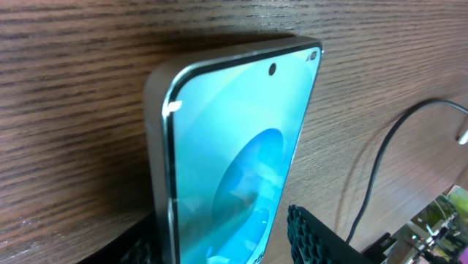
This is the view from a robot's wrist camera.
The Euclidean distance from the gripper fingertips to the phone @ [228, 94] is 2.1 in.
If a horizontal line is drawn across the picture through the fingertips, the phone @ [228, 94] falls above it.
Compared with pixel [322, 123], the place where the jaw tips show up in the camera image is lower.
